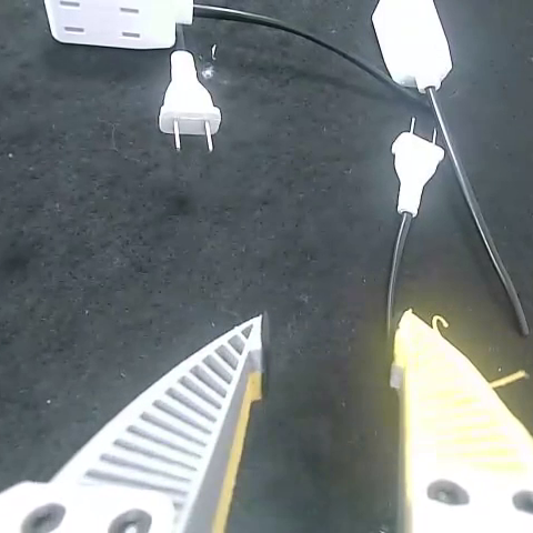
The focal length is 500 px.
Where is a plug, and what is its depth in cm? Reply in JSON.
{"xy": [188, 111], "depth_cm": 20.0}
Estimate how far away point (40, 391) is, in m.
0.157
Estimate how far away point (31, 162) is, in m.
0.183
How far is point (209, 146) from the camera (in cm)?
20.7
